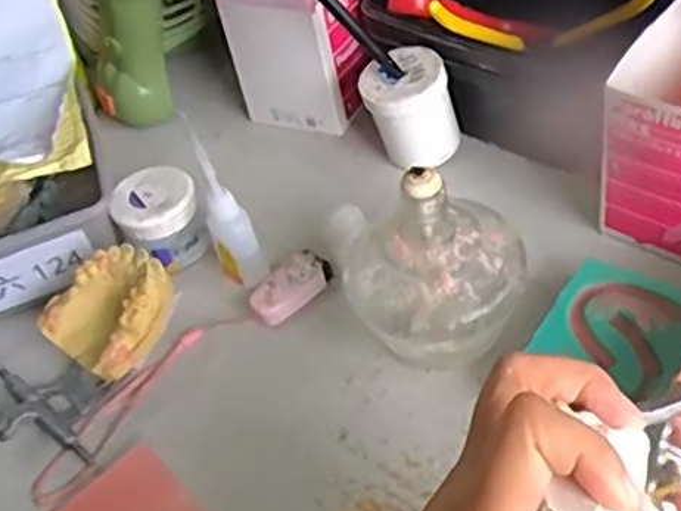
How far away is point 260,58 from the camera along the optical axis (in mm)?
588

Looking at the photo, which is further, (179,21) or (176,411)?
(179,21)

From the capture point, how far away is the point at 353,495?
40.0 cm

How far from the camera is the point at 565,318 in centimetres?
42.6

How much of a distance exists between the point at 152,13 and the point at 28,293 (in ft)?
0.679

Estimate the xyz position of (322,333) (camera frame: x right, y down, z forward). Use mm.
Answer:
(-10, 43, 471)

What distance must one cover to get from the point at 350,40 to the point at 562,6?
209mm

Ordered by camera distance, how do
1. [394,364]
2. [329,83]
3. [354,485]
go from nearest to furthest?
[354,485], [394,364], [329,83]

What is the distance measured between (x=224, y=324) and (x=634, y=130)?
0.250 m

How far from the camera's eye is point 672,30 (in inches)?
18.90

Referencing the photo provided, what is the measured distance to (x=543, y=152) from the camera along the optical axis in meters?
0.567

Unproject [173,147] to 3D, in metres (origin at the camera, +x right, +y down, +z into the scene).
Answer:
(-0.125, -0.081, 0.629)

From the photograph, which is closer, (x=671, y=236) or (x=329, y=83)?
(x=671, y=236)

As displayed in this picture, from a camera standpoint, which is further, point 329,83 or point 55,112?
point 329,83

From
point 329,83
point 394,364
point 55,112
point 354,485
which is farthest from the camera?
point 329,83

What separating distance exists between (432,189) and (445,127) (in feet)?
0.534

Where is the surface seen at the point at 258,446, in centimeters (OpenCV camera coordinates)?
(-4.0, 9.3, 42.0)

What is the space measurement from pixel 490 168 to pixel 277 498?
0.874ft

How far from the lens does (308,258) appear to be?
49.5 centimetres

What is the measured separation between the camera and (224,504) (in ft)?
1.326

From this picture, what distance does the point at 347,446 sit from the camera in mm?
418

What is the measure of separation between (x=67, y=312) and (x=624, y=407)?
0.317 meters

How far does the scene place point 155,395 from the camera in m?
0.459
